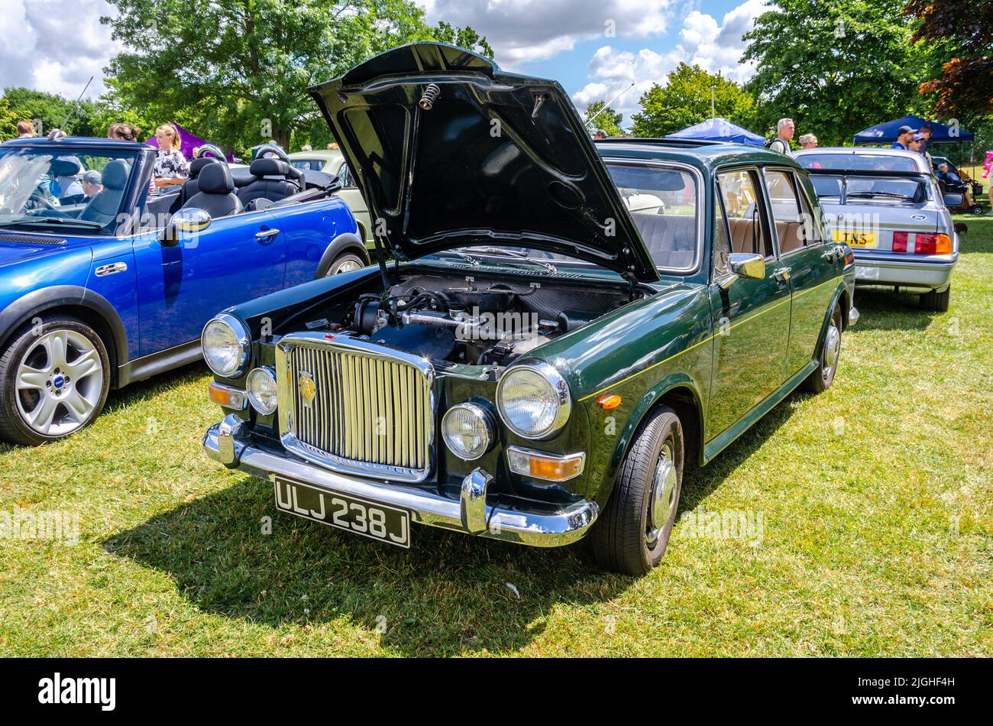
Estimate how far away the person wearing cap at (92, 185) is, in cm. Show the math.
Opposite edges: (90, 169), (90, 200)
Physical span: about 21.6 cm
Span in pixels = 200 - 169 = 31 px
Focal length: about 740 px
Distance = focal length * physical span / span in pixels = 740 * 21.6 / 31 = 515.6 cm
